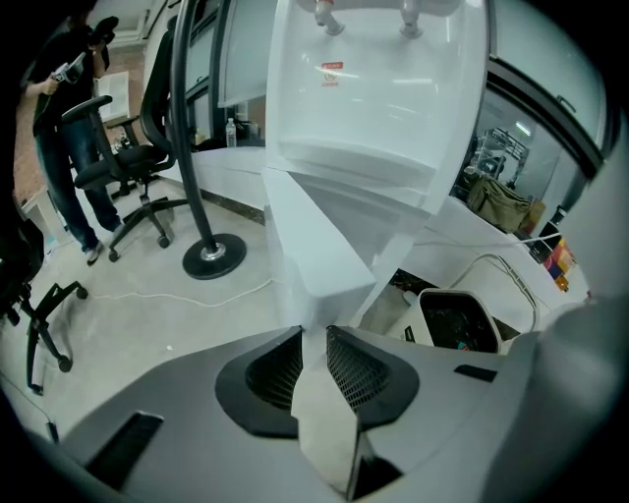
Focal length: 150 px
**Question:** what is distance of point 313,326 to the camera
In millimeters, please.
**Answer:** It's about 97 mm away.

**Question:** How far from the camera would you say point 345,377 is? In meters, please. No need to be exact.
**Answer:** It's roughly 0.08 m from the lens.

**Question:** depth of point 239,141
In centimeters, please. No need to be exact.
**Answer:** 94 cm, roughly.

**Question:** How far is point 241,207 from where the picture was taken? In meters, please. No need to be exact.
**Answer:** Its depth is about 0.83 m.

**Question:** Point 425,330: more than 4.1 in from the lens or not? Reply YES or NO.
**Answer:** YES

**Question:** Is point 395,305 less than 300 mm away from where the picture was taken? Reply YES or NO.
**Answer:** NO

